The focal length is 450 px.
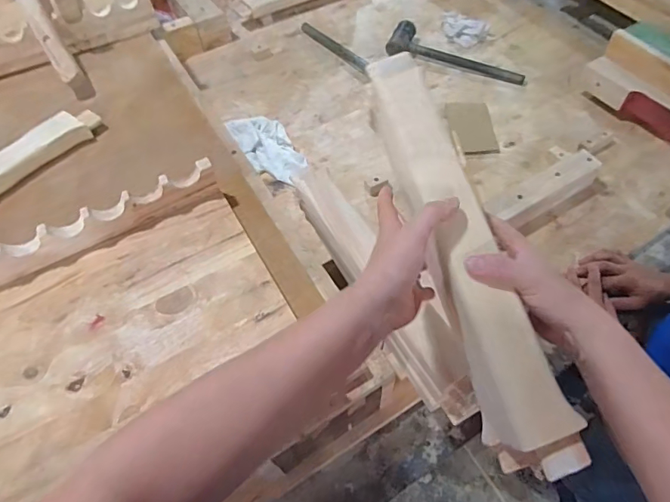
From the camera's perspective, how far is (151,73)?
858 millimetres

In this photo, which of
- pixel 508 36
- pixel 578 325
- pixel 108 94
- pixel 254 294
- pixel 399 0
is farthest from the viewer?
pixel 399 0

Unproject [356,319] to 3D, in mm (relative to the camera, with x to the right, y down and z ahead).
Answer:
(17, 51, 334)

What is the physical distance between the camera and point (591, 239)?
768 mm

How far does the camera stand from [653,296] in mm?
668

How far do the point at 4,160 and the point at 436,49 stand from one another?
35.49 inches

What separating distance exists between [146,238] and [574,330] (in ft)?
1.715

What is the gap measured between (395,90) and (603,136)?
2.101 feet

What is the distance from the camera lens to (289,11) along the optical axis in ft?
3.919

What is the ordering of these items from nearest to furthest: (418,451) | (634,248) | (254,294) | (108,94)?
1. (254,294)
2. (418,451)
3. (634,248)
4. (108,94)

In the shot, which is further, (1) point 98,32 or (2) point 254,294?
(1) point 98,32

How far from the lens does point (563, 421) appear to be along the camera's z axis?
347mm

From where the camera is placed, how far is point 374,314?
0.342 meters

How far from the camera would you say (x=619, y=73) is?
87.6cm

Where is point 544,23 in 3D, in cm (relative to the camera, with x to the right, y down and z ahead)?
(54.3, -58.7, 111.6)

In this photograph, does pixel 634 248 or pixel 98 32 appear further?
pixel 98 32

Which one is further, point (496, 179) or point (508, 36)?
point (508, 36)

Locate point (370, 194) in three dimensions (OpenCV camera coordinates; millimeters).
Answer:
(70, -107, 848)

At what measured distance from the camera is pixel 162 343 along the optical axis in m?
0.535

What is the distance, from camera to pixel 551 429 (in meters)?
0.348

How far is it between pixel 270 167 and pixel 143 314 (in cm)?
42.4

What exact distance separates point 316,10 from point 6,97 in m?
0.752

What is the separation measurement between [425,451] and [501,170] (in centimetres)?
53.4
